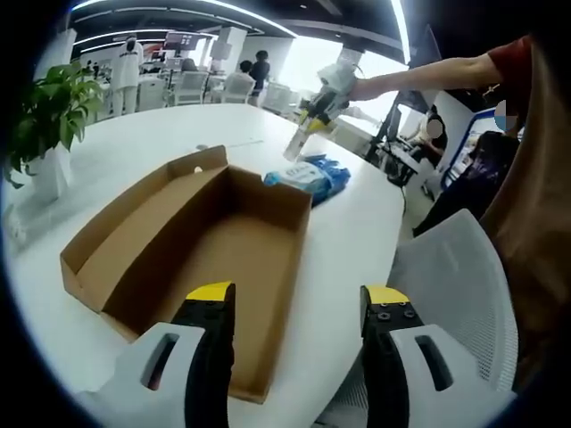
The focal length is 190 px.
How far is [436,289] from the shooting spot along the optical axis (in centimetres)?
24.2

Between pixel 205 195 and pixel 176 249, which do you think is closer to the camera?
pixel 176 249

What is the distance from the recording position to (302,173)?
0.414 meters

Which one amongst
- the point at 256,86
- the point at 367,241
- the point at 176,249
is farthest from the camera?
the point at 256,86

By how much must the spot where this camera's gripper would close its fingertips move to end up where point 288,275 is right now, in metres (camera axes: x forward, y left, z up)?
(0.127, 0.004, -0.045)

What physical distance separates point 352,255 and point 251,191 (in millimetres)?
233

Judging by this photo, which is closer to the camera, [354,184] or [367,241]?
[367,241]

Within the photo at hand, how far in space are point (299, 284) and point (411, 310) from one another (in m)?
0.222

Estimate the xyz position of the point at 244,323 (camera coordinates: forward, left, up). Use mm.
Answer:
(200, 61, -147)

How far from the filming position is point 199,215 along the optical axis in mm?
256

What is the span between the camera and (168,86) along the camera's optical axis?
200.3 cm

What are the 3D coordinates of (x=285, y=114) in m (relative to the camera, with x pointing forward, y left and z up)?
(3.482, 0.171, 1.842)

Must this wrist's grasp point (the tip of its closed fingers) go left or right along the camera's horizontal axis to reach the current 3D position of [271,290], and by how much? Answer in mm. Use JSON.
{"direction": "left", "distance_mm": 29}

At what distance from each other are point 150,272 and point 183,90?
3068 mm

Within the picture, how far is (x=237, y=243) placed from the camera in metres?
0.295

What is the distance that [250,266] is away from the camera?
0.270 m

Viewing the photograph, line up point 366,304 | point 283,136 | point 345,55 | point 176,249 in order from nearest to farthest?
point 366,304
point 176,249
point 283,136
point 345,55

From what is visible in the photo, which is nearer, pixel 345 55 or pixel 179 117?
pixel 179 117

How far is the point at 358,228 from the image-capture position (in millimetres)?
439

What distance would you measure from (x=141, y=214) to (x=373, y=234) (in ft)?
1.604

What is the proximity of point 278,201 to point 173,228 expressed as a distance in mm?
180

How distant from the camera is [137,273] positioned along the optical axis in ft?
0.441

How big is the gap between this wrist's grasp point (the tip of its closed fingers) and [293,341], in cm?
14.7

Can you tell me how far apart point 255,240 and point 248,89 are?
3.074 metres

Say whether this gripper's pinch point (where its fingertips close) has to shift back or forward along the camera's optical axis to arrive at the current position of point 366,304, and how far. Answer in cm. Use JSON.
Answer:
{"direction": "back", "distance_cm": 3.7}

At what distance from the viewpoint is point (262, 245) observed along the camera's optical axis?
309mm

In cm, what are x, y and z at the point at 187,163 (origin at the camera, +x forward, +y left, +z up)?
(32.3, 20.7, 8.4)
